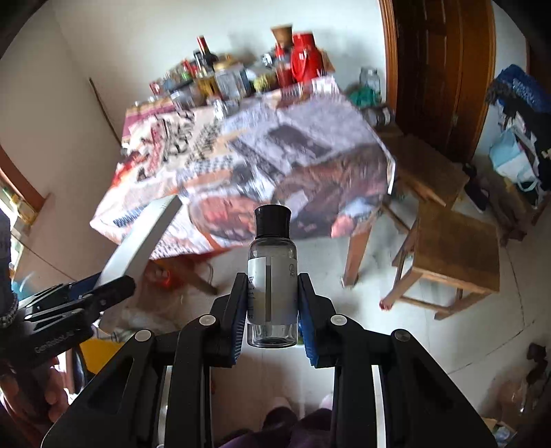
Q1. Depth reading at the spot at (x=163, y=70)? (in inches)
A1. About 28.0 in.

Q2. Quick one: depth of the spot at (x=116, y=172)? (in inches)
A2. Approximately 22.7 in.

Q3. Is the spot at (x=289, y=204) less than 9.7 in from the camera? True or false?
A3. False.

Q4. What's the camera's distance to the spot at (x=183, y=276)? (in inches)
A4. Estimated at 31.6 in.

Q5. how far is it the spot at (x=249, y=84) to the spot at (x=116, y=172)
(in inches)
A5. I'd say 22.2 in.

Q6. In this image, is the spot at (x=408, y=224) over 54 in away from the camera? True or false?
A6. False.

